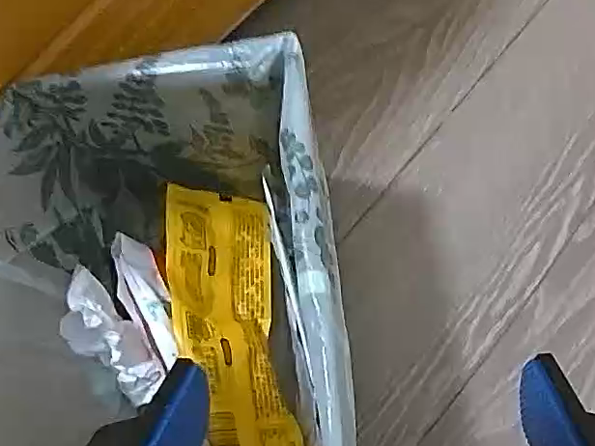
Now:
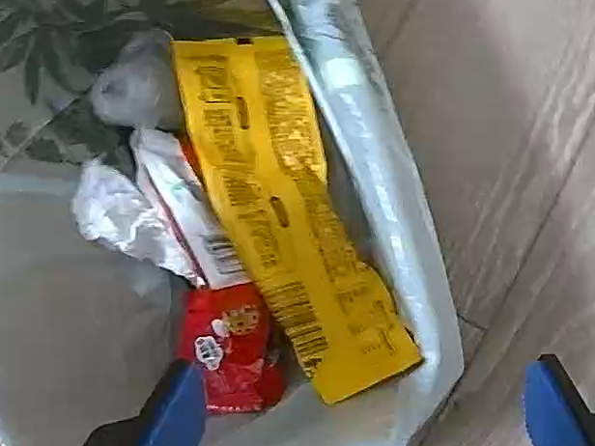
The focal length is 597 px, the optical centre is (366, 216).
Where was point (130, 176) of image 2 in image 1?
[111, 288]
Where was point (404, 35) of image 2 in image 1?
[360, 231]
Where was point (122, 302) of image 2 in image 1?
[81, 396]
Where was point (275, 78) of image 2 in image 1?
[245, 237]
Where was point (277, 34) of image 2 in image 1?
[256, 202]
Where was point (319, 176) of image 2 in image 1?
[263, 329]
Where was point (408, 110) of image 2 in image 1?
[351, 293]
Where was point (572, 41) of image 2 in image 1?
[501, 261]
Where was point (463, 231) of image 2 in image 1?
[377, 402]
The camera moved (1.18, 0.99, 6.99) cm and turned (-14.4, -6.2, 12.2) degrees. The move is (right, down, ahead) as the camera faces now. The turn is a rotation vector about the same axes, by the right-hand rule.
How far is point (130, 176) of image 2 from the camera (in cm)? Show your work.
In image 1: (111, 288)
Lens distortion: too large to triangulate
Estimated depth ≈ 35.1 cm
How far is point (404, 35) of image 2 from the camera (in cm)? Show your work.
In image 1: (360, 231)
Lens distortion: too large to triangulate
Estimated depth ≈ 39.2 cm
